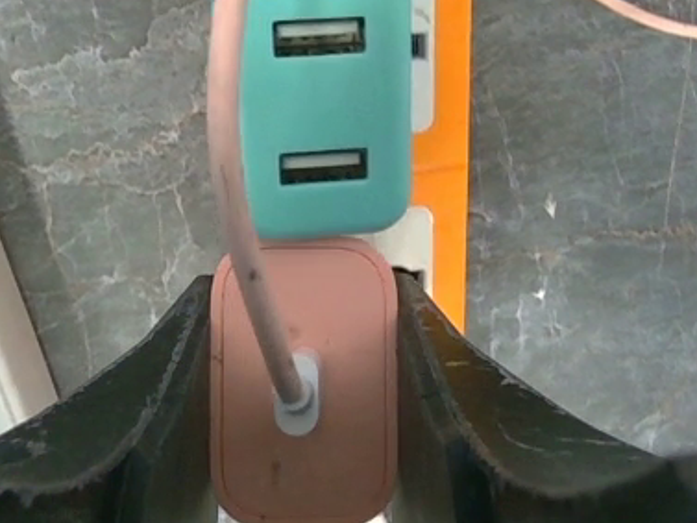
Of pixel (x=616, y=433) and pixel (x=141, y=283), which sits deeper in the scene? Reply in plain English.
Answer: That would be pixel (x=616, y=433).
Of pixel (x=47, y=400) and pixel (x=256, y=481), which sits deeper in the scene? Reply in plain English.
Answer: That would be pixel (x=47, y=400).
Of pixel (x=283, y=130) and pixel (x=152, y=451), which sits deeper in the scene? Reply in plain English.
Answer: That would be pixel (x=283, y=130).
